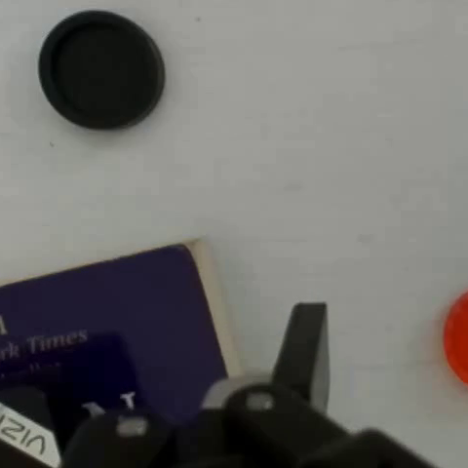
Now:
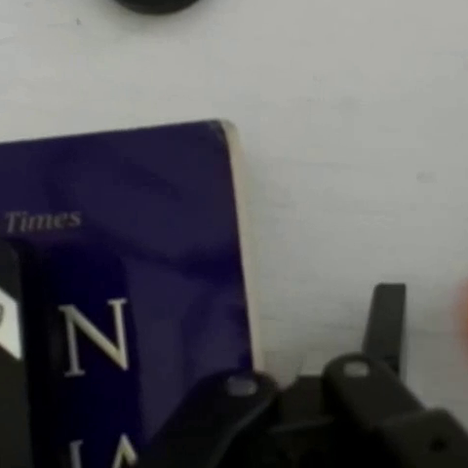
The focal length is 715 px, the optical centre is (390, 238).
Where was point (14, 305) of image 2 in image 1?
[50, 434]
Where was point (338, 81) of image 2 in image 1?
[281, 166]
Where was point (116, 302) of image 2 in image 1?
[127, 396]
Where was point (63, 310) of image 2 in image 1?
[87, 407]
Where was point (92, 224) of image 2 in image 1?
[96, 336]
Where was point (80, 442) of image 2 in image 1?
out of view
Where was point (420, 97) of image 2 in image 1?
[352, 170]
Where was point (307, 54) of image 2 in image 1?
[251, 146]
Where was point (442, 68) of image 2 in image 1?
[367, 144]
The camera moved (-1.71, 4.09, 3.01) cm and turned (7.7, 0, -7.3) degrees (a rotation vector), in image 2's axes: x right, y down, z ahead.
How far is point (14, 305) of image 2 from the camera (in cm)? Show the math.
Same point in image 1: (50, 434)
Lens distortion: small
Without the rotation = (50, 434) rotated by (-7.7, 0, 7.3) degrees = (6, 494)
Disparity in y = 494 - 305 = 189 px
Pixels from centre = 494 - 238 = 256 px
Depth = (focal length * move down - pixels from centre * move ahead) / disparity = (715 * 4.09 - 256 * 3.01) / 189 = (2924.35 - 770.56) / 189 = 2153.79 / 189 = 11.4 cm
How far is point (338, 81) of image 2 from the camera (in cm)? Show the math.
Same point in image 1: (281, 166)
Lens distortion: small
Without the rotation = (281, 166) rotated by (-7.7, 0, 7.3) degrees = (286, 249)
Disparity in y = 249 - 81 = 168 px
Pixels from centre = 249 - 238 = 11 px
Depth = (focal length * move down - pixels from centre * move ahead) / disparity = (715 * 4.09 - 11 * 3.01) / 168 = (2924.35 - 33.11) / 168 = 2891.24 / 168 = 17.2 cm
